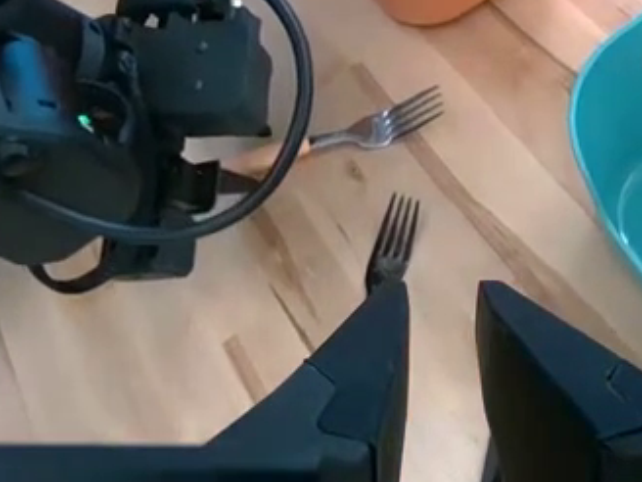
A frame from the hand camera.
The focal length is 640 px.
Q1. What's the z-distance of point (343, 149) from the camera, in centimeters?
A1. approx. 41.2 centimeters

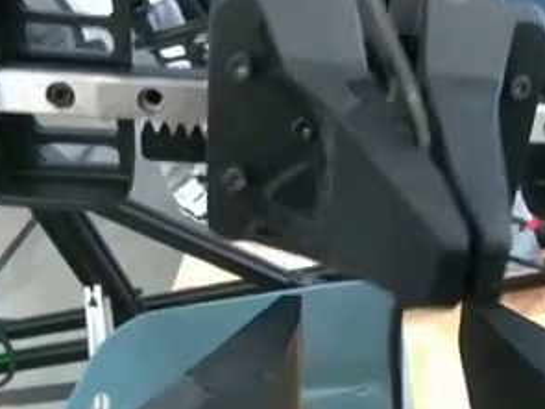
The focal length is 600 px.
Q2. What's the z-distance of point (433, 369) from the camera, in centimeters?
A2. approx. 53.7 centimeters

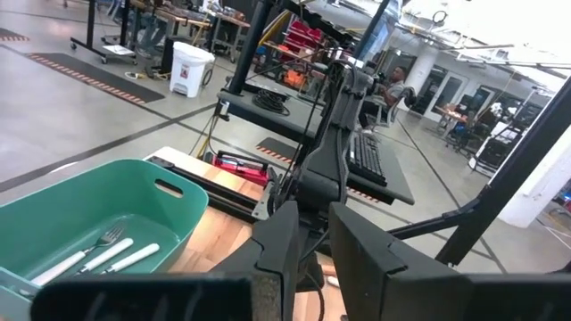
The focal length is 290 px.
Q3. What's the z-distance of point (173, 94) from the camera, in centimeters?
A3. approx. 367.6 centimeters

